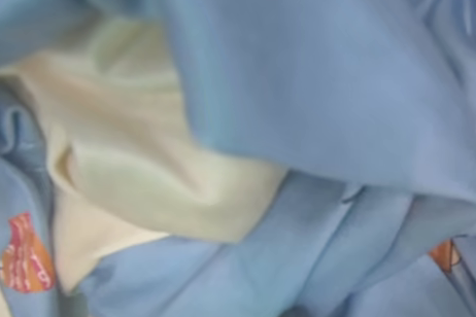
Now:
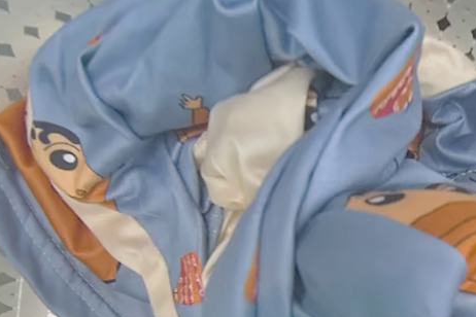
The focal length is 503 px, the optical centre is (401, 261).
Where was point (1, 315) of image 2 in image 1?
out of view
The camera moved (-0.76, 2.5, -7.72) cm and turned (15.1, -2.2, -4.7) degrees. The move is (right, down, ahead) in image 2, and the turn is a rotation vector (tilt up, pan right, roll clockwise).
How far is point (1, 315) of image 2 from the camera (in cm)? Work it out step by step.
In image 1: out of view, so can't triangulate
Depth ≈ 18.0 cm
